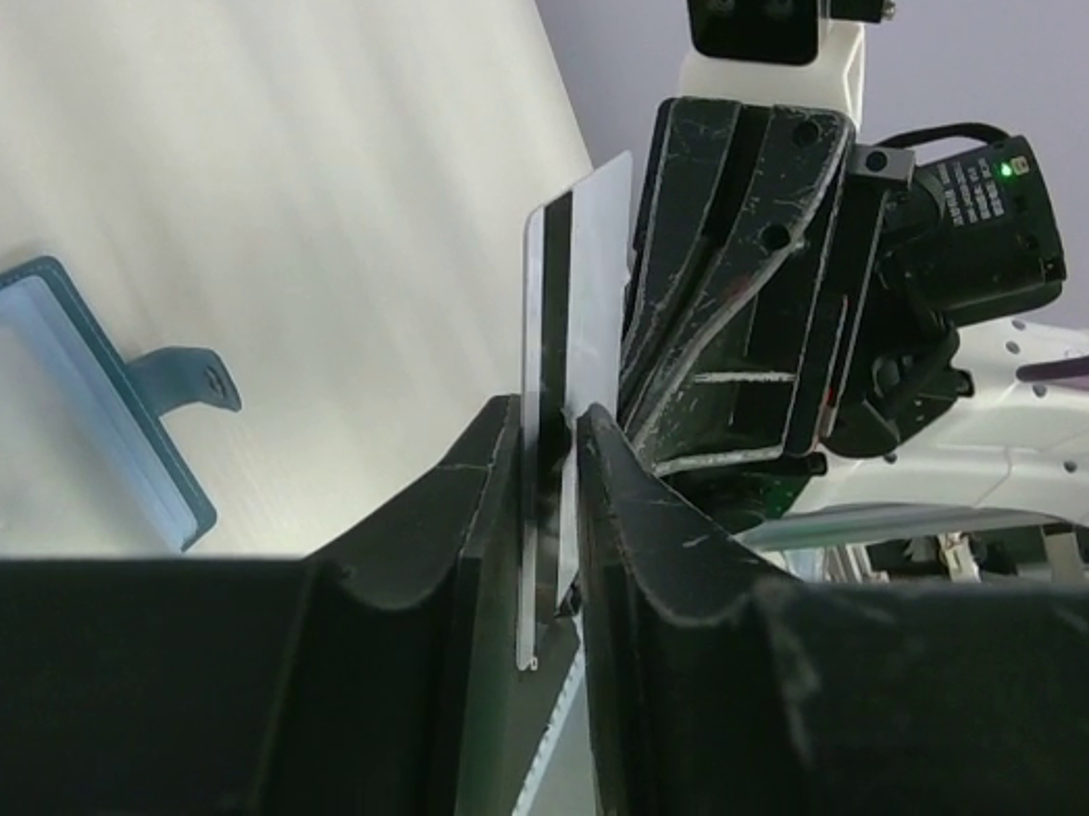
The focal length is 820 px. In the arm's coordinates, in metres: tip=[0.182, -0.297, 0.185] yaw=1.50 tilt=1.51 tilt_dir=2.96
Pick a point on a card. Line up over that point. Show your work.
Card: pixel (573, 307)
Going straight down, the gripper lands at: (40, 545)
Gap right in the picture ≈ -0.012 m (measured parallel to the ground, though from here the point appears right of the landing spot)
Gap up in the picture ≈ 0.013 m
Picture right, in the arm's axes = (cos(yaw), sin(yaw)) = (cos(1.50), sin(1.50)) = (0.071, 0.997)
Picture up, in the arm's axes = (-sin(yaw), cos(yaw)) = (-0.997, 0.071)
Move = gap right × picture right + gap up × picture up = -0.012 × (0.071, 0.997) + 0.013 × (-0.997, 0.071) = (-0.014, -0.011) m
New position = tip + move = (0.182, -0.297) + (-0.014, -0.011) = (0.168, -0.308) m
Distance to move = √((-0.014)² + (-0.011)²) = 0.018 m
Lined up already (within 0.02 m)? 0.018 < 0.02, so yes
